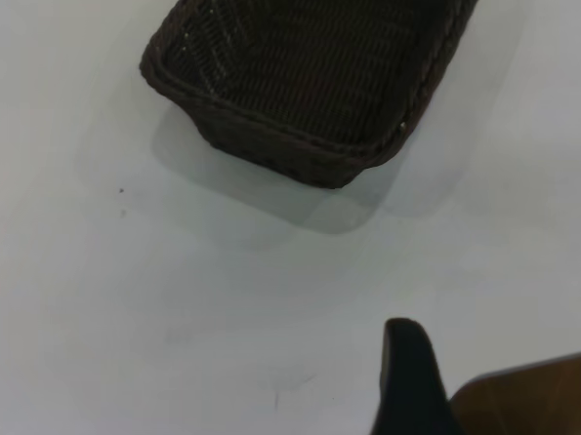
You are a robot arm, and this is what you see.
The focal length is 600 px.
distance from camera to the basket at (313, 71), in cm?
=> 52.4 cm
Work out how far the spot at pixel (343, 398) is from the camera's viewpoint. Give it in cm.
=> 40.5 cm
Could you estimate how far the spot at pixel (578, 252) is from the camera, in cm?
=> 45.1 cm
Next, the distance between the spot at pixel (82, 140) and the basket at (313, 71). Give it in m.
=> 0.207 m
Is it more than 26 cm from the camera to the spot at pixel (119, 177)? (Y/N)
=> Y
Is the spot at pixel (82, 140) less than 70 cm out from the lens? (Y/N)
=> Y
